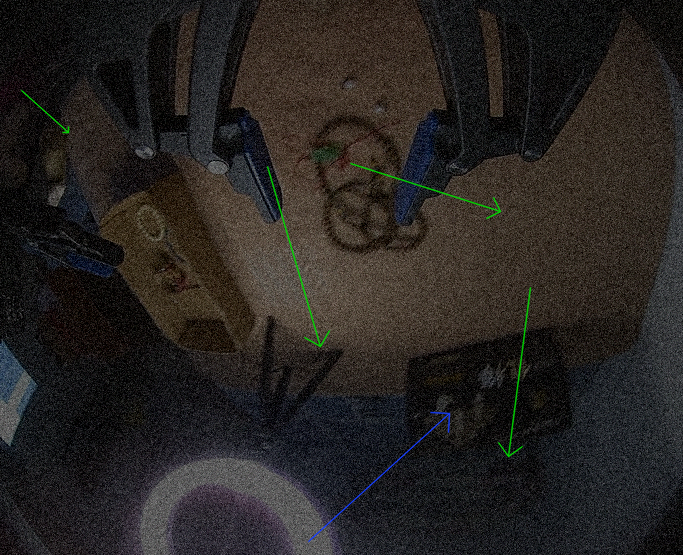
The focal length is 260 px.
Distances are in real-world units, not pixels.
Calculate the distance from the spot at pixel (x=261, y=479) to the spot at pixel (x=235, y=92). 42.9 cm
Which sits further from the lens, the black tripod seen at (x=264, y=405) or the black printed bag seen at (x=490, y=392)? the black tripod
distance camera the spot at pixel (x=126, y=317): 121.2 cm
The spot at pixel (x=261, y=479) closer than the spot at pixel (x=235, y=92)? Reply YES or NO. NO
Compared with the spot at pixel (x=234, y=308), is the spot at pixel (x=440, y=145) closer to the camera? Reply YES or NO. YES
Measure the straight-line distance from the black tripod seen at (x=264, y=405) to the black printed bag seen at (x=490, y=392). 30.6 cm
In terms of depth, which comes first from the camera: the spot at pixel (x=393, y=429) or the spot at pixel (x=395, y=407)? the spot at pixel (x=395, y=407)
